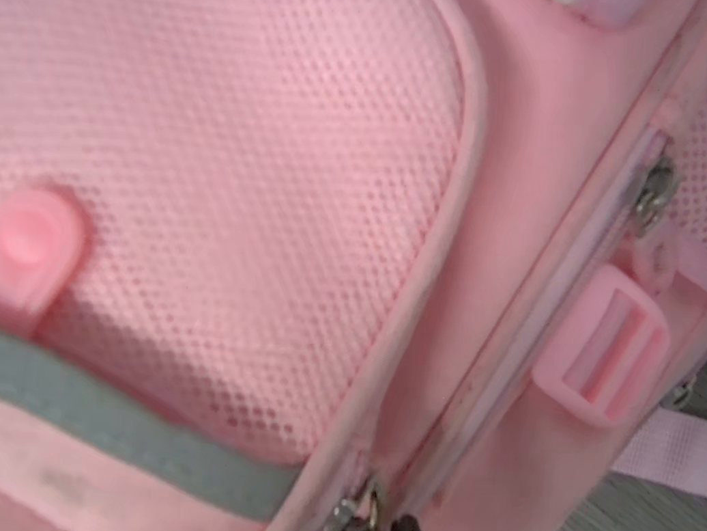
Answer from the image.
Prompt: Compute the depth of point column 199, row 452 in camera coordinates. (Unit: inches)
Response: roughly 2.7 in

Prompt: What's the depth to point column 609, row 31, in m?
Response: roughly 0.073 m

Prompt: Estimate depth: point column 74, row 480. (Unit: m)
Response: roughly 0.069 m

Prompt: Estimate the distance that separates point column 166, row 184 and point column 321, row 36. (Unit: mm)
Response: roughly 30 mm

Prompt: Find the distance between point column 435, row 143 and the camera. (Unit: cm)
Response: roughly 6.9 cm

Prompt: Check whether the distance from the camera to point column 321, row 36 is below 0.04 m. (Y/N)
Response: N

